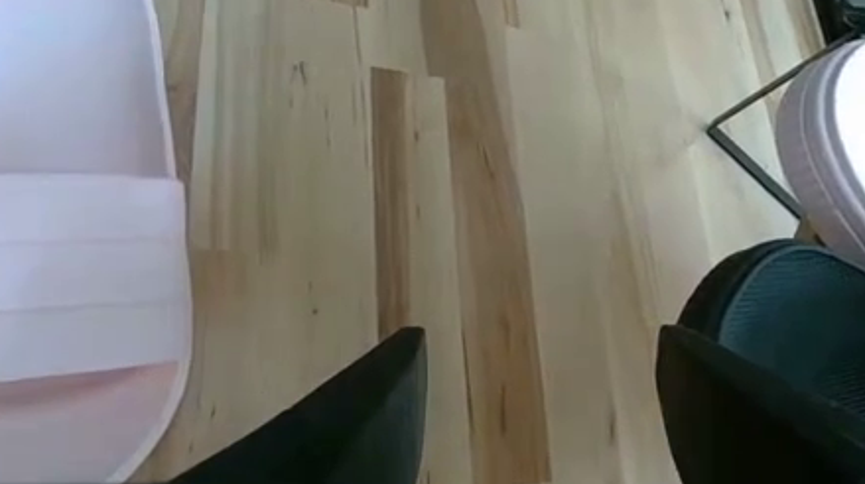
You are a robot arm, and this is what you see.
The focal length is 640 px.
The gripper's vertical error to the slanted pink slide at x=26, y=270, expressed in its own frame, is 1.1 inches down.
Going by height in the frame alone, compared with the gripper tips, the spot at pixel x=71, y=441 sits lower.
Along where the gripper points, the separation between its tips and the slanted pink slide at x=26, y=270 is 4.0 inches.
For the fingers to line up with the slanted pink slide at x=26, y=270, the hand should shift 6.6 inches left.
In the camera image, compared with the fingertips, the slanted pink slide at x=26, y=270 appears higher.
